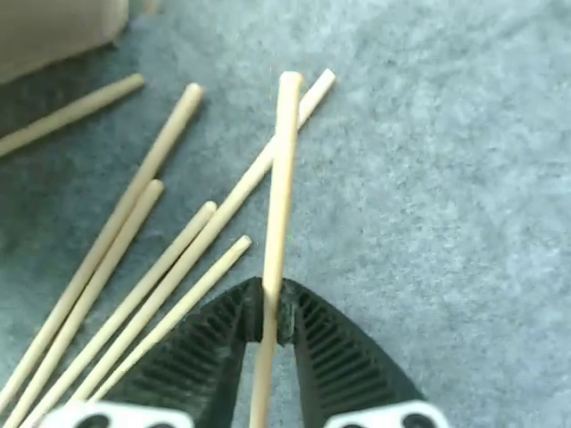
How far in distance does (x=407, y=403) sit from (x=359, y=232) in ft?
0.264

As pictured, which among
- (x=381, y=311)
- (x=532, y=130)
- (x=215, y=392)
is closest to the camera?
(x=215, y=392)

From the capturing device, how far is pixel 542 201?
144 millimetres

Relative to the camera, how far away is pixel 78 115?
0.500ft

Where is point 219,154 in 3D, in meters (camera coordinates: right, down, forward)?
(-0.029, -0.023, 0.153)

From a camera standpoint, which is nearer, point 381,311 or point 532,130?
point 532,130

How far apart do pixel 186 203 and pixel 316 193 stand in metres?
0.051

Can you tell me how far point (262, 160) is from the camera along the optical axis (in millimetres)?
148

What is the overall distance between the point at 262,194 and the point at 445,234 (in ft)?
0.231

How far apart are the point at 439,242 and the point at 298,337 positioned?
0.244 feet

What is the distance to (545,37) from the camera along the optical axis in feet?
0.431

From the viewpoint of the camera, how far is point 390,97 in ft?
0.463

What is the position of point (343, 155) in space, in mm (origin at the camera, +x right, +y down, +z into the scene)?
(18, -22, 148)

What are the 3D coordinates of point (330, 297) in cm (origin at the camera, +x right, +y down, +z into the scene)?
(1.4, 3.3, 16.1)

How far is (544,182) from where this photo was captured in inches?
5.60

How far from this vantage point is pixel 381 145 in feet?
0.477

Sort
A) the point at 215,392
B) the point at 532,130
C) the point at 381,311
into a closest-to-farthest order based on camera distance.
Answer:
1. the point at 215,392
2. the point at 532,130
3. the point at 381,311

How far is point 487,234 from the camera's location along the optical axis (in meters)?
0.149

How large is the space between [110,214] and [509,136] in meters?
0.153

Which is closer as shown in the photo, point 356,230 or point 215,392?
point 215,392

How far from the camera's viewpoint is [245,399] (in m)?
0.176

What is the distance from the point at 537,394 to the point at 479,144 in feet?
0.340
